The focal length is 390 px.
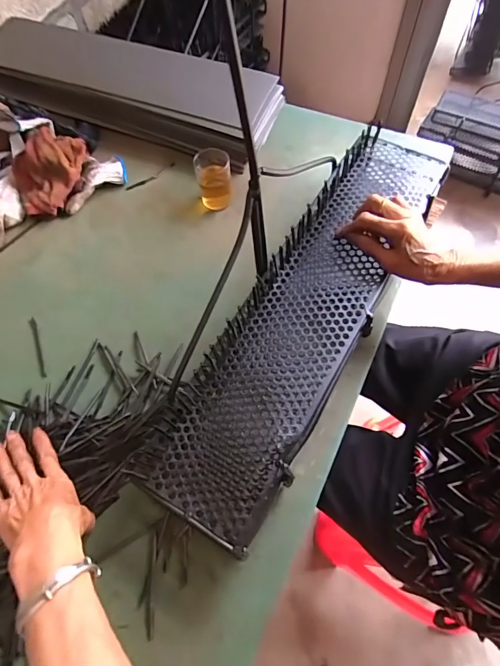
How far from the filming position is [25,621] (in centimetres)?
27.7

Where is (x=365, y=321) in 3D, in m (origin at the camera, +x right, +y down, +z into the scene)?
(0.143, -0.015, 0.482)

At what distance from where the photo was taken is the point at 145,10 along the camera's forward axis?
42.53 inches

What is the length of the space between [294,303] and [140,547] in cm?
34.5

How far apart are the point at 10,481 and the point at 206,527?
0.714 ft

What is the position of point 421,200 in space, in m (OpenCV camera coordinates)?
(0.245, -0.189, 0.558)

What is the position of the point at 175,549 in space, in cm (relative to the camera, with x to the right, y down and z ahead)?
(-8.7, 25.3, 45.5)

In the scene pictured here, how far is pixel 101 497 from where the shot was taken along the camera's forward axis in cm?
47.1

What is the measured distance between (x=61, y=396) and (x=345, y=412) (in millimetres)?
389

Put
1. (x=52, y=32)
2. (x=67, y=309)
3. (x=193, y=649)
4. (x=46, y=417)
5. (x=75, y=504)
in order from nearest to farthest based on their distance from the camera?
(x=75, y=504) < (x=193, y=649) < (x=46, y=417) < (x=67, y=309) < (x=52, y=32)

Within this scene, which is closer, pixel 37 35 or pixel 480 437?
pixel 480 437

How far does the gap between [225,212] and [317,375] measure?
13.77 inches

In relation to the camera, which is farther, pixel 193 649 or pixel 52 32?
pixel 52 32

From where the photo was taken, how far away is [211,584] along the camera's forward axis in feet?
1.454

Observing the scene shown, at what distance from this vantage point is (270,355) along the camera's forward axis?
47.3 cm

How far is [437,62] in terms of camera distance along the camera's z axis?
5.926ft

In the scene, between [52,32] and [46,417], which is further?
[52,32]

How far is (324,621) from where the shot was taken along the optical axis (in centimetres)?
91.9

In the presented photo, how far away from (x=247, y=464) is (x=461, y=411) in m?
0.262

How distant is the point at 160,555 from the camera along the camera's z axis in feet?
1.489

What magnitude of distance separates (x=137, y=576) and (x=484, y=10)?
2189 millimetres

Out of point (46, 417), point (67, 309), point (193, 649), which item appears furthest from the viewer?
point (67, 309)

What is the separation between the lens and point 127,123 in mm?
768
